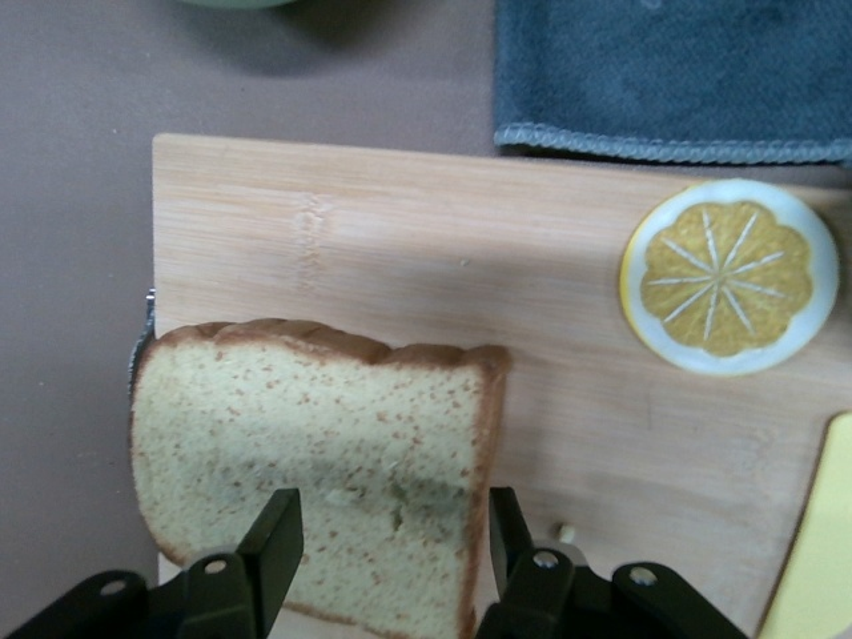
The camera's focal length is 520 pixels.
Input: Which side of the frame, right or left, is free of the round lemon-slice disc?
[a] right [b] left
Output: b
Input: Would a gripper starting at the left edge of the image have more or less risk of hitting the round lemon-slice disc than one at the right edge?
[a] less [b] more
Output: a
